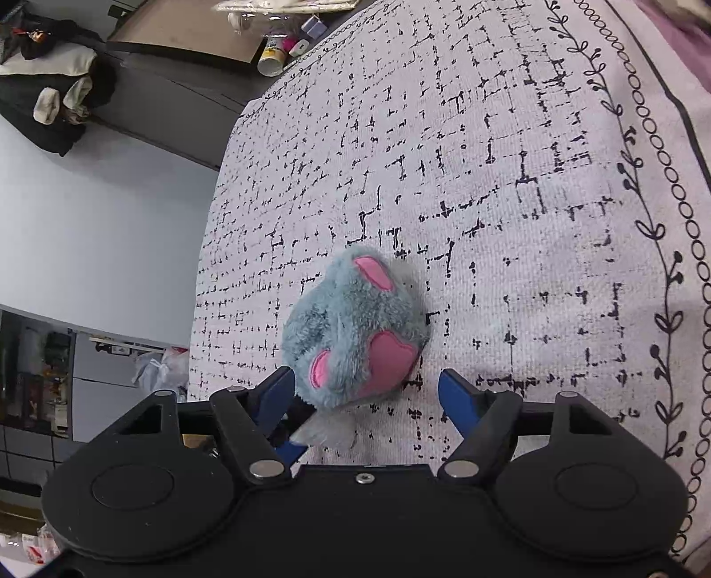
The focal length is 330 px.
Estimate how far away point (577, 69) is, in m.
0.148
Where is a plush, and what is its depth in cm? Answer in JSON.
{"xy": [356, 334], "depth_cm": 16.7}
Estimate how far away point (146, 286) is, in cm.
121.5
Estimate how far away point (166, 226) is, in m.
1.313
